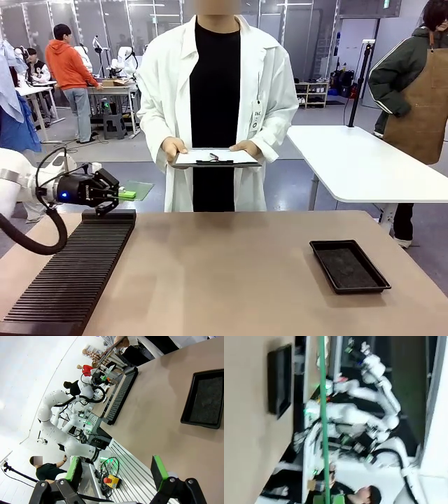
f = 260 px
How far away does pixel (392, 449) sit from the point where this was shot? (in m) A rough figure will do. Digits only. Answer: 1.0
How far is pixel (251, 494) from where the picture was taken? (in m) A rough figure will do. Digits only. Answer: 0.6
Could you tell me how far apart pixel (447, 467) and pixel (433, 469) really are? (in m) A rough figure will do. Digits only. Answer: 0.3
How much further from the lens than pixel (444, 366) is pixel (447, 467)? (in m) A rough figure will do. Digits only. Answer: 0.7
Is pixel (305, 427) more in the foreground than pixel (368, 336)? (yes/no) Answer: yes
